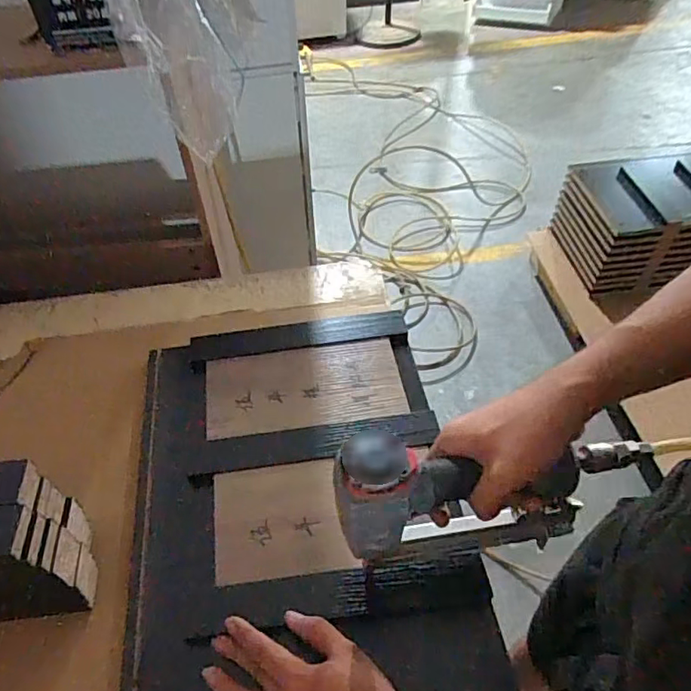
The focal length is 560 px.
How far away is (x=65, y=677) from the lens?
518mm

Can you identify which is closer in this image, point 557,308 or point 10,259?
point 10,259

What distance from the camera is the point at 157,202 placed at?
1132 millimetres

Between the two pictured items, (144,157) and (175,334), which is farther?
(144,157)

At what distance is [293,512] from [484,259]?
182.3 cm

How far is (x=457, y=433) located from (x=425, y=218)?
6.610ft

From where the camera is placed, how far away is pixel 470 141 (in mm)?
2738

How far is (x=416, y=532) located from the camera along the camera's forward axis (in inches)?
20.51

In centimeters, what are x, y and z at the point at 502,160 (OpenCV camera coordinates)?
(70.5, -83.2, 267.2)

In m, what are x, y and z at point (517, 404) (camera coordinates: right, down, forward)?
(0.134, 0.048, 0.446)

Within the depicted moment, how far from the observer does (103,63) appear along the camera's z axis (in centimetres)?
78.9

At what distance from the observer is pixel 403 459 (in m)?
0.44

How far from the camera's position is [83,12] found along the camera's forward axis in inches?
29.52

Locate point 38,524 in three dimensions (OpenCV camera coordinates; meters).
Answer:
(-0.280, 0.163, 0.478)

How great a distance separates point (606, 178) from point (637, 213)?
147 mm

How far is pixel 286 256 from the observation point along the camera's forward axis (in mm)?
1616

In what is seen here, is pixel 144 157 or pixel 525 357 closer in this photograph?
pixel 144 157

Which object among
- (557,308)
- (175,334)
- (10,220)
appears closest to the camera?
(175,334)

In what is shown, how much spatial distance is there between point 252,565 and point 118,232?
747 mm

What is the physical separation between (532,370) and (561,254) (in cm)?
45.7

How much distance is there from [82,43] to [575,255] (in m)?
1.61

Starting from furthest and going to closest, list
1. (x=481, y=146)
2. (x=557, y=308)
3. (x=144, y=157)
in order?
(x=481, y=146) > (x=557, y=308) > (x=144, y=157)

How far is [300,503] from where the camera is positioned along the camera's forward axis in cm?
60.2
